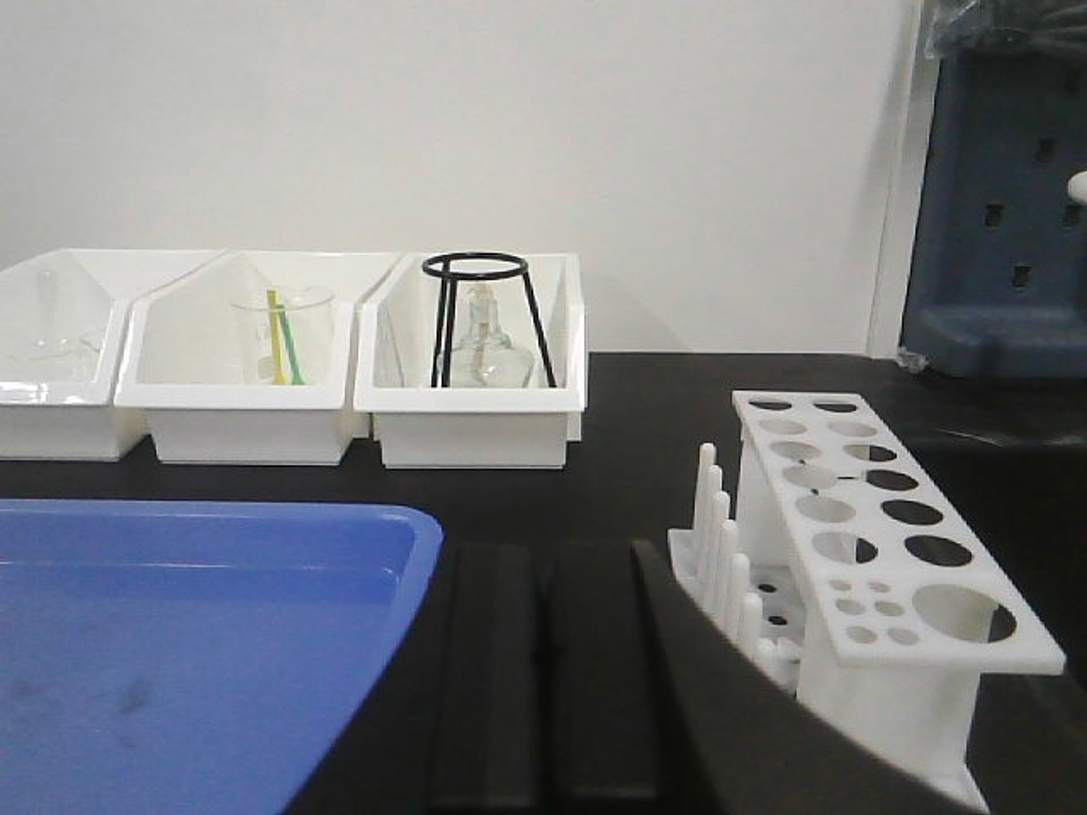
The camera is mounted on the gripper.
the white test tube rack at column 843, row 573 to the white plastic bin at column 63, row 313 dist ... 0.680 m
